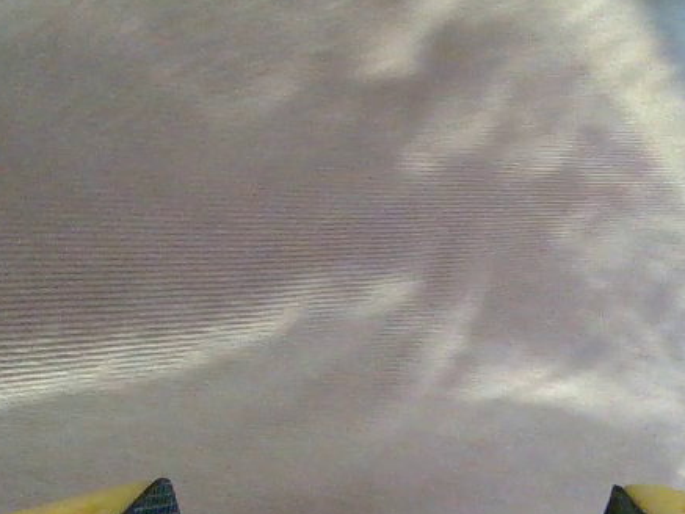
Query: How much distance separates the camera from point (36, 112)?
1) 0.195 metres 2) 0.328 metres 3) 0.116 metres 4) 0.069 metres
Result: 3
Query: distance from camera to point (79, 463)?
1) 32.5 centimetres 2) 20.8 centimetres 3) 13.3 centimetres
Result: 3
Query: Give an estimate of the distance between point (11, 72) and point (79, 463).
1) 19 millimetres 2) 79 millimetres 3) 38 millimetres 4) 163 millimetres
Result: 2
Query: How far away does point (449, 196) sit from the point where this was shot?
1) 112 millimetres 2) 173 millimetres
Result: 2
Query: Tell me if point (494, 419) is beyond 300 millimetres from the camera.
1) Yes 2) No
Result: 2
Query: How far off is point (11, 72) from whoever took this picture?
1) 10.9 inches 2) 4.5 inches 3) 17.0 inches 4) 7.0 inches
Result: 2
